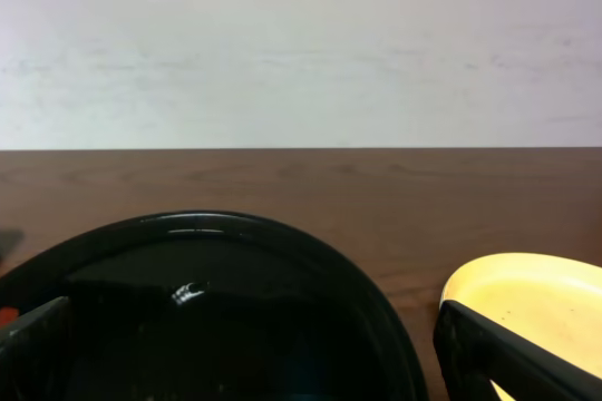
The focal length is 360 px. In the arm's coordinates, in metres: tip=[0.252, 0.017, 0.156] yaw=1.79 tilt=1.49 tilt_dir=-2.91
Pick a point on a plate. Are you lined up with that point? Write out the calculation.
Plate: at (544, 295)
Spot straight below the gripper: below the picture
Gap right in the picture ~ 0.238 m
Gap up in the picture ~ 0.164 m
Picture right, in the arm's axes = (cos(yaw), sin(yaw)) = (cos(1.79), sin(1.79)) = (-0.217, 0.976)
Picture up, in the arm's axes = (-sin(yaw), cos(yaw)) = (-0.976, -0.217)
Move = gap right * picture right + gap up * picture up = 0.238 * (-0.217, 0.976) + 0.164 * (-0.976, -0.217) = (-0.212, 0.197) m
Goal = tip + move = (0.252, 0.017) + (-0.212, 0.197) = (0.040, 0.214) m
Length of the move = sqrt((-0.212)**2 + 0.197**2) = 0.289 m
Lined up (within 0.02 m)? 0.289 >= 0.02, so no
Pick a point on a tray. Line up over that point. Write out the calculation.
Tray: at (232, 241)
Spot straight below the gripper: below the picture
Gap right in the picture ~ -0.034 m
Gap up in the picture ~ 0.245 m
Picture right, in the arm's axes = (cos(yaw), sin(yaw)) = (cos(1.79), sin(1.79)) = (-0.217, 0.976)
Picture up, in the arm's axes = (-sin(yaw), cos(yaw)) = (-0.976, -0.217)
Move = gap right * picture right + gap up * picture up = -0.034 * (-0.217, 0.976) + 0.245 * (-0.976, -0.217) = (-0.232, -0.086) m
Goal = tip + move = (0.252, 0.017) + (-0.232, -0.086) = (0.020, -0.069) m
Length of the move = sqrt((-0.232)**2 + (-0.086)**2) = 0.247 m
Already lined up (within 0.02 m)? 0.247 >= 0.02, so no
